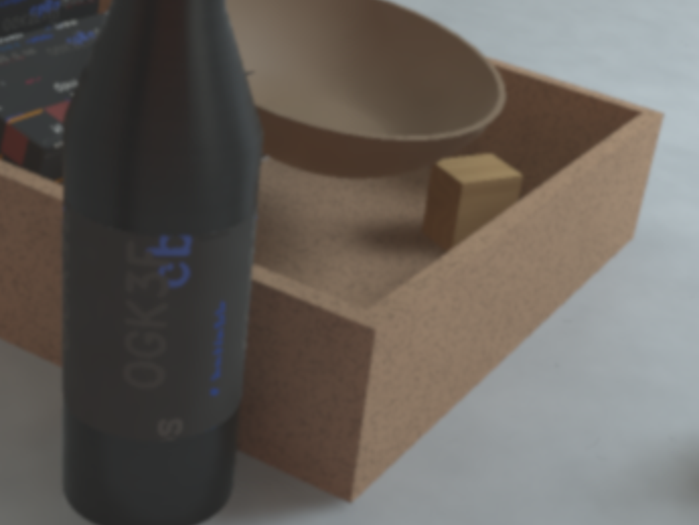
Please tell me the depth of the bowl located at column 357, row 80 as seen from the camera. In centimeters, please.
66.0cm
Would pixel column 333, row 159 be farther from the viewpoint than pixel column 469, row 232? (yes/no)
no
Give me the depth of pixel column 355, row 357. In centimeters, please.
43.4cm
Depth of pixel column 136, row 481 from the viewer, in centimeters?
42.2cm
